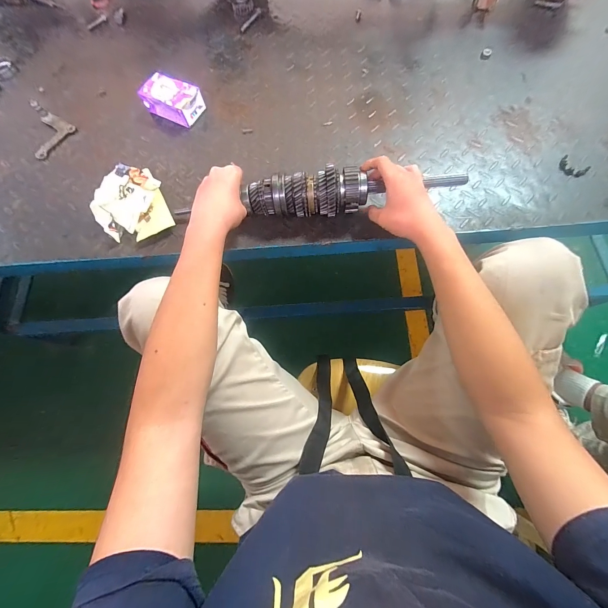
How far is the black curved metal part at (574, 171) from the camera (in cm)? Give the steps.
Endpoints: (559, 162), (585, 174)
Physical size: about 5.1 cm
Size in pixels = sqrt((585 - 559)^2 + (174 - 162)^2) = 29 px
Focal length: about 280 px
Depth = focal length * physical size / size in pixels = 280 * 5.1 / 29 = 49.2 cm
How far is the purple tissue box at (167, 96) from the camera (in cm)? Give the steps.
Endpoints: (141, 86), (203, 112)
Physical size: about 13.6 cm
Size in pixels = sqrt((203 - 141)^2 + (112 - 86)^2) = 67 px
Depth = focal length * physical size / size in pixels = 280 * 13.6 / 67 = 56.8 cm
